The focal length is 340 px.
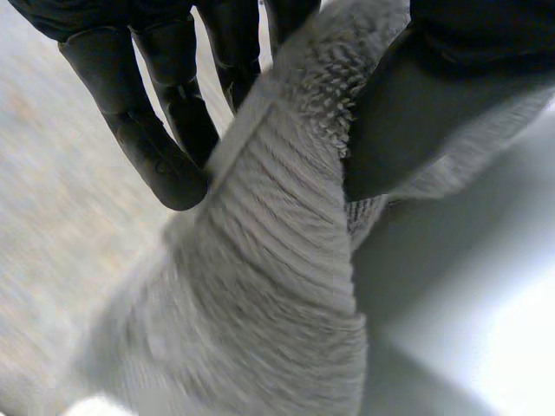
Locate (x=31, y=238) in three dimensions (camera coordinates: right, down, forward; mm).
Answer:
(-382, 43, 522)

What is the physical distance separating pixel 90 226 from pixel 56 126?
162 mm

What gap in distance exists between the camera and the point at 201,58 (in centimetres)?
59.2

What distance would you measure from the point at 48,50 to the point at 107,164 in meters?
0.184

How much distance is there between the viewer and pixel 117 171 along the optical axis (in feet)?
1.817

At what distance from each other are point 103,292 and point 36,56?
377mm

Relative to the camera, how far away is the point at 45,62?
0.507m

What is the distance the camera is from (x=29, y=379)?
53.6 cm

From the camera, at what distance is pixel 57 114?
519 mm

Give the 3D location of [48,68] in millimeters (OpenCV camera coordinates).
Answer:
(-346, -215, 509)

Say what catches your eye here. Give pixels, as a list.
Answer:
- towel (277,286)

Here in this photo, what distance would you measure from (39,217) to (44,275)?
0.302 feet

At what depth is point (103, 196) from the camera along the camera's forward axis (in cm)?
55.0

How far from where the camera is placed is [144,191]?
56.9 cm

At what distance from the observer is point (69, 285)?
54.4 centimetres
